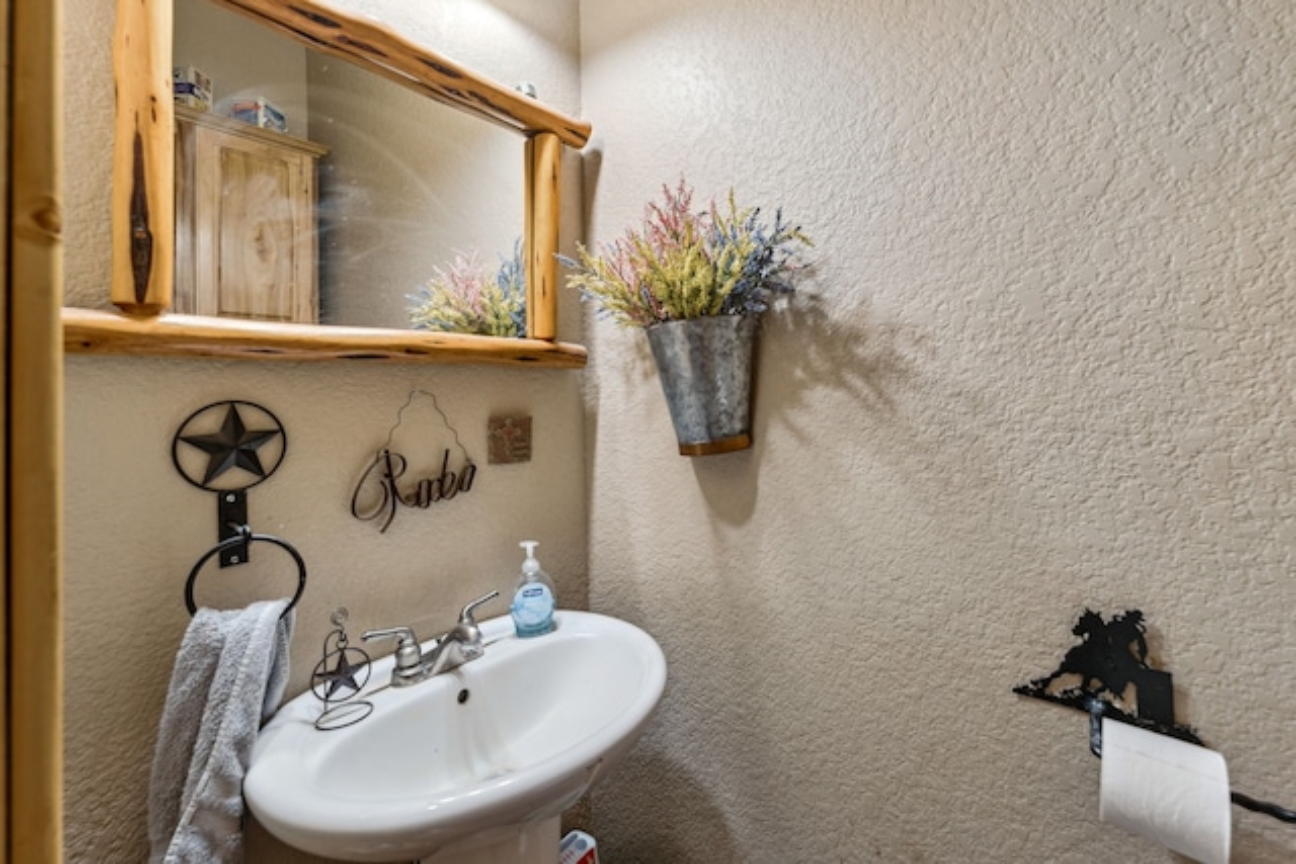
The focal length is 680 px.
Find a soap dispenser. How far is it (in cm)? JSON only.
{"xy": [533, 597], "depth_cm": 116.3}
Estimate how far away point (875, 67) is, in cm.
100.9
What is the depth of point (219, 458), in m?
0.903
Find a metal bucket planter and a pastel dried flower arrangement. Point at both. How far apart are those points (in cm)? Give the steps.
Metal bucket planter: at (707, 381), depth ≈ 107.0 cm
Pastel dried flower arrangement: at (689, 264), depth ≈ 104.2 cm
Gap in the image plane ≈ 18.0 cm
Depth gap = 107.0 - 104.2 = 2.8 cm
Straight-line distance = √(gap in the image plane² + depth gap²) = √(18.0² + 2.8²) = 18.2 cm
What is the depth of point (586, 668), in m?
1.141
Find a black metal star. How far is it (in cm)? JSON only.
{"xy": [231, 446], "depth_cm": 91.0}
